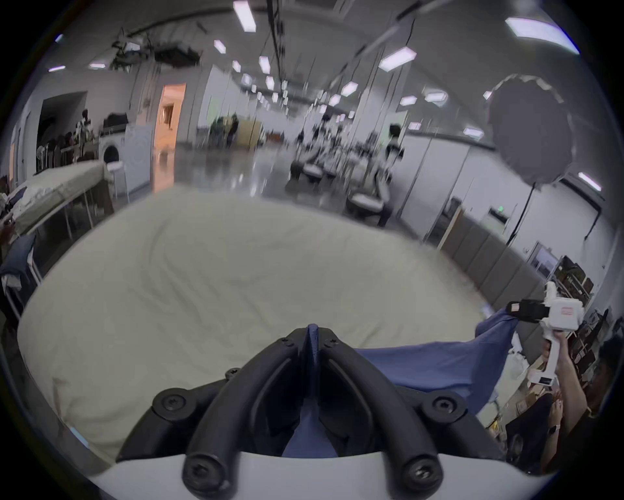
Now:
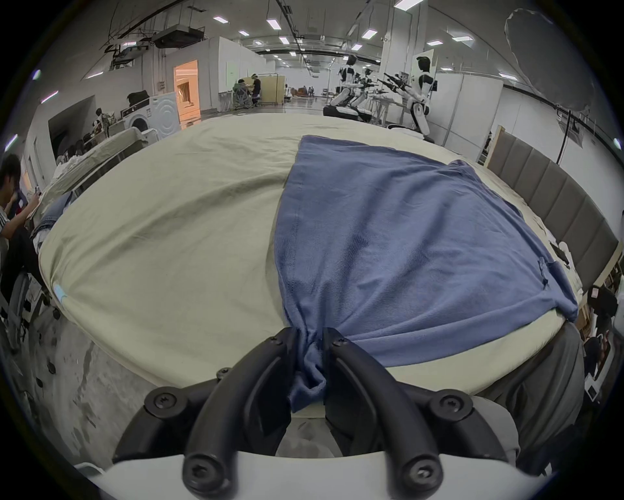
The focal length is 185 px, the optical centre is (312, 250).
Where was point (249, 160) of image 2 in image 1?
[199, 340]
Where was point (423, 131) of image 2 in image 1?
[383, 198]
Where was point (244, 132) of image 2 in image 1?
[196, 254]
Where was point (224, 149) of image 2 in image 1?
[175, 301]
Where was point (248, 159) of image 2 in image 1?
[199, 336]
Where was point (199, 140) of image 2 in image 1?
[152, 256]
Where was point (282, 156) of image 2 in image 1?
[228, 334]
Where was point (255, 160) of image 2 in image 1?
[205, 340]
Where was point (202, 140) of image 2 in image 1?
[155, 257]
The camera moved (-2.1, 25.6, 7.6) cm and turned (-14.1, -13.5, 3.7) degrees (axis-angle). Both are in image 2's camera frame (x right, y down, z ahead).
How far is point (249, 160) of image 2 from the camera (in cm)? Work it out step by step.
In image 1: (199, 340)
Lens distortion: too large to triangulate
Estimated depth: about 28.1 cm
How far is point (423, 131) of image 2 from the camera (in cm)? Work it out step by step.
In image 1: (383, 198)
Lens distortion: too large to triangulate
Estimated depth: about 199.1 cm
